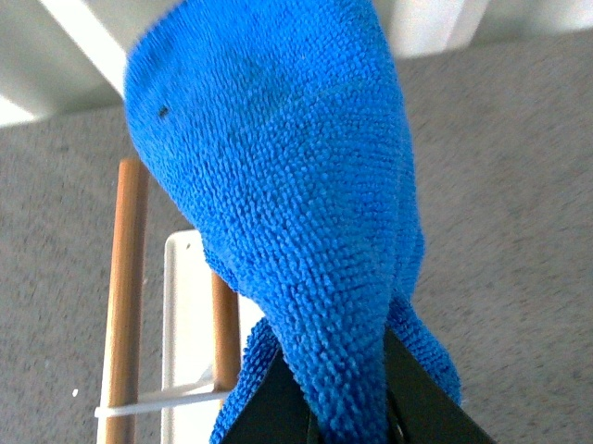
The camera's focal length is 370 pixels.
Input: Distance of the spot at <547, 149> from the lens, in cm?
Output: 36.5 centimeters
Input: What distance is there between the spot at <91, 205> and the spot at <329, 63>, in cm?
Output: 36.3 centimeters
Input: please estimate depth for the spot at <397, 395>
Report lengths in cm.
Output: 6.4 centimeters
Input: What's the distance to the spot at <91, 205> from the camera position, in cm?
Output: 38.7 centimeters
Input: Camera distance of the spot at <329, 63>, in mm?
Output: 103 millimeters
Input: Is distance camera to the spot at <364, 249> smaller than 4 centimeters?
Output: no
